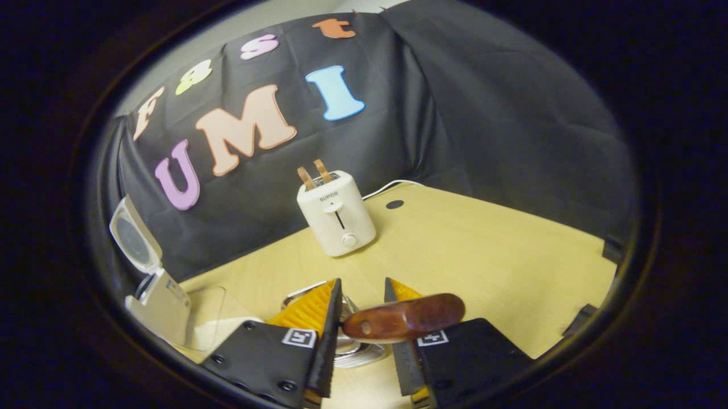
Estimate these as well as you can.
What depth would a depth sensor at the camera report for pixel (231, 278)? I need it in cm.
40.0 cm.

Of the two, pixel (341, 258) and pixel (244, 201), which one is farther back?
Pixel (244, 201).

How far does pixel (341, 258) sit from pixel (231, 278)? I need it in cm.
37.9 cm.

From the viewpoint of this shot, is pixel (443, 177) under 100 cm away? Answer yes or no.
Yes.

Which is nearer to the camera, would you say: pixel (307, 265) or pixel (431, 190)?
Pixel (307, 265).

